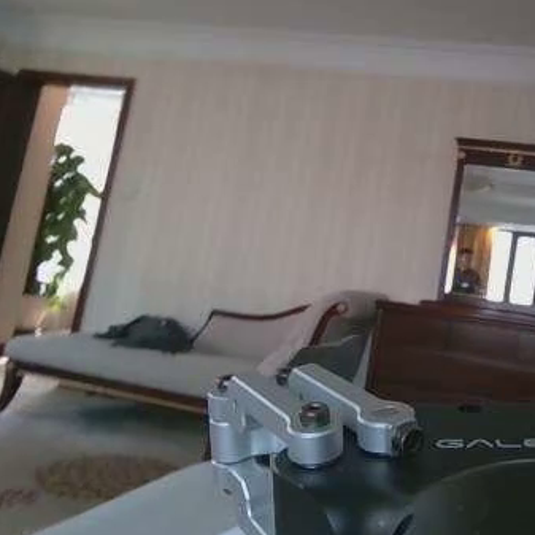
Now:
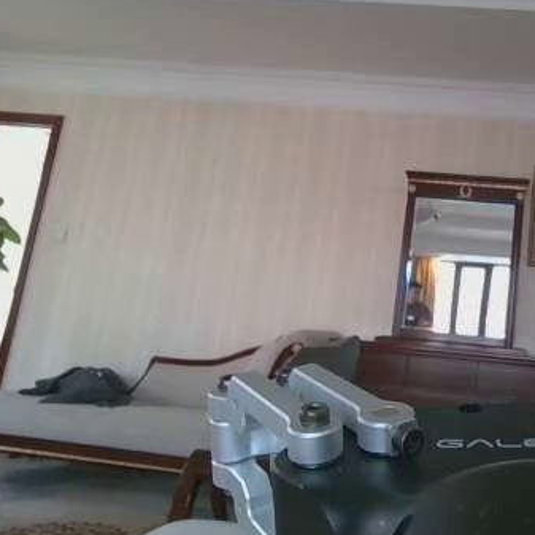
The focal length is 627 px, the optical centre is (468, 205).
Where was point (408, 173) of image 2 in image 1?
[458, 140]
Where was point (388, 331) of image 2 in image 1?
[433, 295]
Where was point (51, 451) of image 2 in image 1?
[119, 391]
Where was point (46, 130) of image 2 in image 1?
[120, 93]
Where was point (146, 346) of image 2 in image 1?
[207, 300]
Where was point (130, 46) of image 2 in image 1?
[195, 12]
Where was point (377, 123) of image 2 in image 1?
[429, 89]
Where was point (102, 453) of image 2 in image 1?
[163, 396]
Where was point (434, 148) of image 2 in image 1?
[485, 115]
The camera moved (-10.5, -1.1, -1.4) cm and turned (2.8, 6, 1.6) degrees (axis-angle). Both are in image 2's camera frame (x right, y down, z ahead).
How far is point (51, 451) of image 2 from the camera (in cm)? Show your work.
Same point in image 1: (119, 391)
Lens distortion: small
Without the rotation = (119, 391) rotated by (-2.8, -6, -1.6) degrees = (27, 450)
Parallax in x = 27 - 51 = -24 px
Pixels from centre = 27 - 468 = -441 px
Depth = (focal length · move right - pixels from centre · move ahead) / parallax = (627 · (-10.5) - (-441) · (-1.4)) / (-24) = (-6583.5 - 617.4) / (-24) = -7200.9 / (-24) = 300.0 cm
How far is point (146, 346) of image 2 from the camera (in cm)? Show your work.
Same point in image 1: (207, 300)
Lens distortion: small
Without the rotation = (207, 300) rotated by (-2.8, -6, -1.6) degrees = (127, 346)
Parallax in x = 127 - 146 = -19 px
Pixels from centre = 127 - 468 = -341 px
Depth = (focal length · move right - pixels from centre · move ahead) / parallax = (627 · (-10.5) - (-341) · (-1.4)) / (-19) = (-6583.5 - 477.4) / (-19) = -7060.9 / (-19) = 371.6 cm
